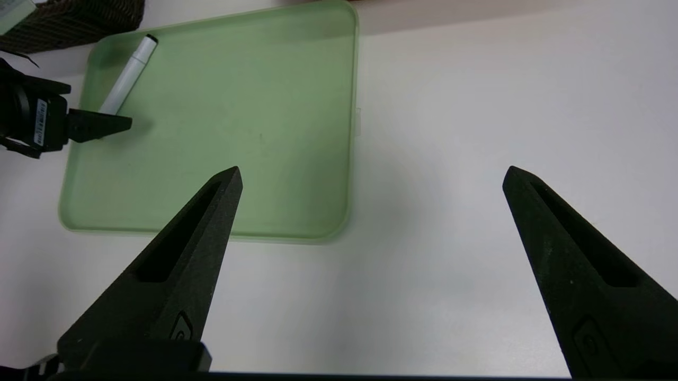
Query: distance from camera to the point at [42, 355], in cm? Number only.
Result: 40.6
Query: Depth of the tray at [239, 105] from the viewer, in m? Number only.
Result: 0.399
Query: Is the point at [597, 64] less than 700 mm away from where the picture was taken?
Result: yes
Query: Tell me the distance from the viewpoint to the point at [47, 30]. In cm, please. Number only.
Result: 43.6
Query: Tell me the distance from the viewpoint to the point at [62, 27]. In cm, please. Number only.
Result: 43.2
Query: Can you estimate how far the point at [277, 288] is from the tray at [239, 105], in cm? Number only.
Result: 21.2
